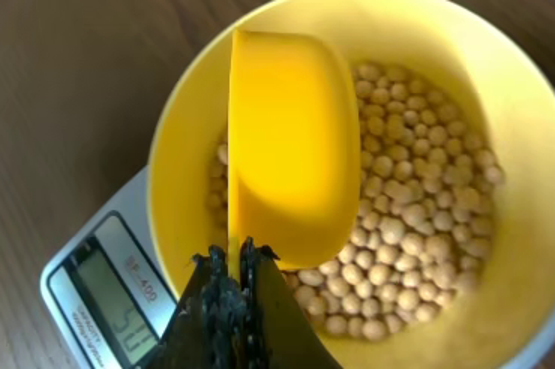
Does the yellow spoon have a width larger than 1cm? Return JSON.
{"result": true}

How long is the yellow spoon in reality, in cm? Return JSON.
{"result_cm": 5.3}

